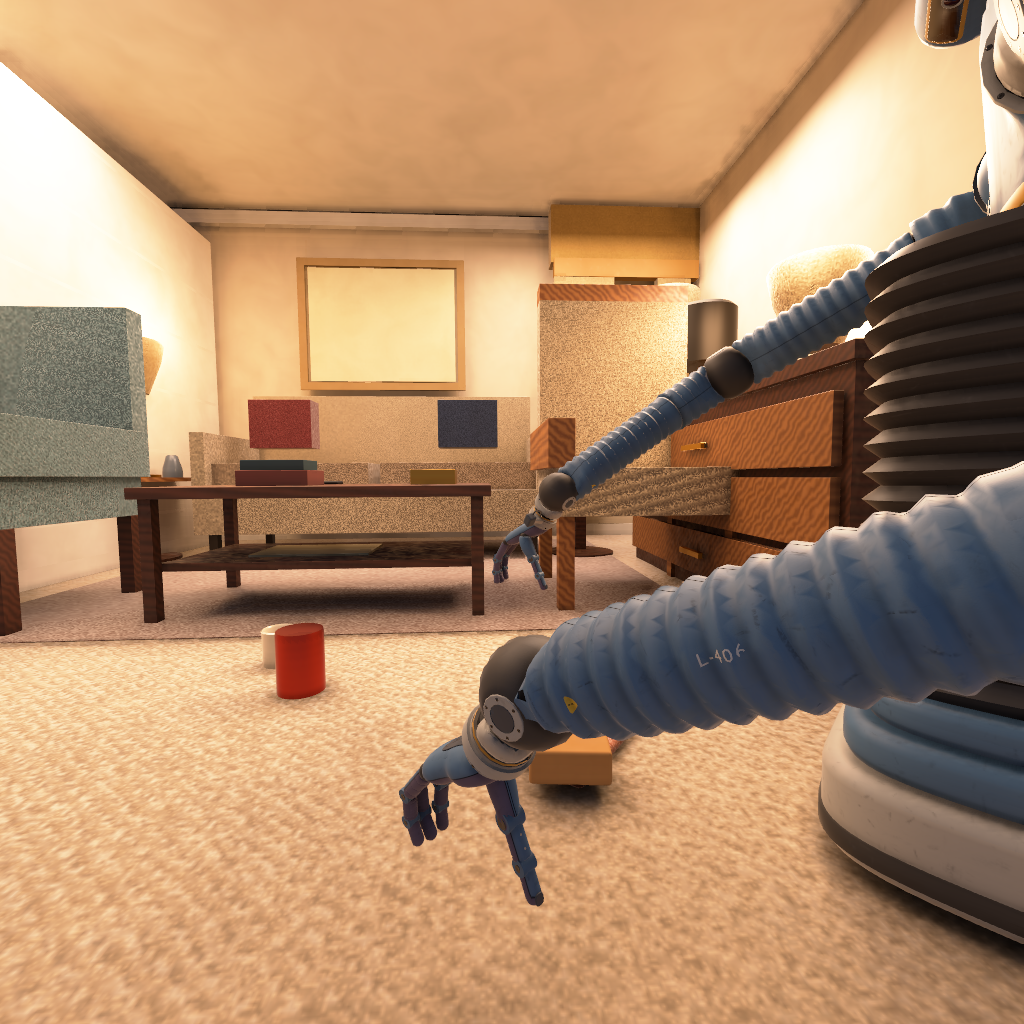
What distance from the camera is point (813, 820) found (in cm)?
72.9

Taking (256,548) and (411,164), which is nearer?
(256,548)

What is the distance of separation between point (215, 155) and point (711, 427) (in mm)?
3686

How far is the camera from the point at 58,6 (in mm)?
2258

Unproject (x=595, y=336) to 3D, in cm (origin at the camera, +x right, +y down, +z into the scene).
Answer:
(40.0, -84.1, 237.6)

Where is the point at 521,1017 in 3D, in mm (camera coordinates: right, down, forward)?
(9, 475, 466)

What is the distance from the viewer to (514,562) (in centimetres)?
290.6

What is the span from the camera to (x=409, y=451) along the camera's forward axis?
3650 millimetres

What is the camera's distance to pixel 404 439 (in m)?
3.642

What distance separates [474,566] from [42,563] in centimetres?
218.6

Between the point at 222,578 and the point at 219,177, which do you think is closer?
the point at 222,578

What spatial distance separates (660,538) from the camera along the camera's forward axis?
2.590 meters

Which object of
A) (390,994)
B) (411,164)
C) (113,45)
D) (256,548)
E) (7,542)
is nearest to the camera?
(390,994)

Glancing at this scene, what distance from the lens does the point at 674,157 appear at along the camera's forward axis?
132.26 inches

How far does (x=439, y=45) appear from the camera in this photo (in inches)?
97.48

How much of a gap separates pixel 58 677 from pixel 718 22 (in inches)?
144.18

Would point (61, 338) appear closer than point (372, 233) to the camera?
Yes

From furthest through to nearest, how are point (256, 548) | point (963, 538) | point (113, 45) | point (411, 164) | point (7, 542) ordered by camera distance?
point (411, 164) > point (113, 45) > point (256, 548) > point (7, 542) > point (963, 538)

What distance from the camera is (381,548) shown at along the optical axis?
2.096 metres

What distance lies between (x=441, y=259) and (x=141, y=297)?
2.125 metres

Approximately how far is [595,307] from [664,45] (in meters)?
1.416

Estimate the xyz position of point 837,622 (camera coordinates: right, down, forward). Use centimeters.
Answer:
(14.5, 4.9, 22.1)

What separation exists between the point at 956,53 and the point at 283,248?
4.127 meters
